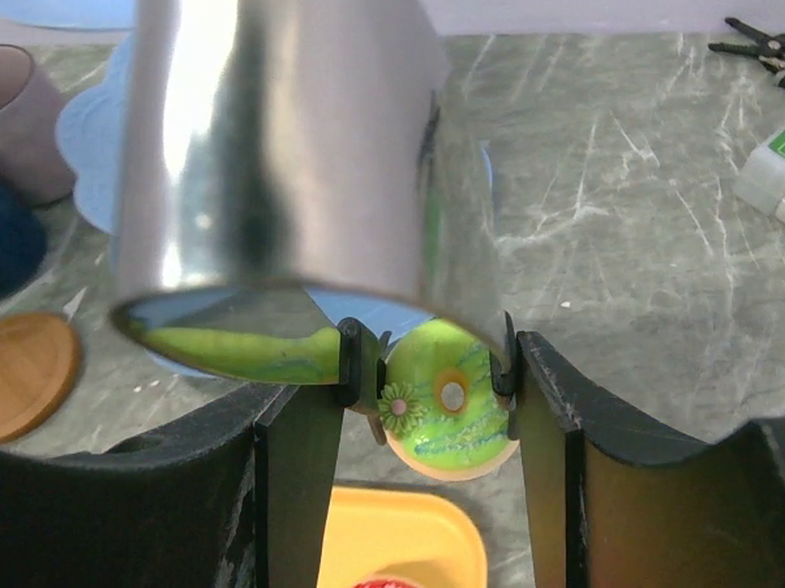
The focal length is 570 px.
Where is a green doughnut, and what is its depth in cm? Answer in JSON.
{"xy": [455, 441], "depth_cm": 13.5}
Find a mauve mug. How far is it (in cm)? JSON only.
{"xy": [5, 125], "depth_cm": 37.8}
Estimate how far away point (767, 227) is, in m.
0.375
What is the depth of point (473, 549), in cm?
28.1
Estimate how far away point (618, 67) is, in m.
0.469
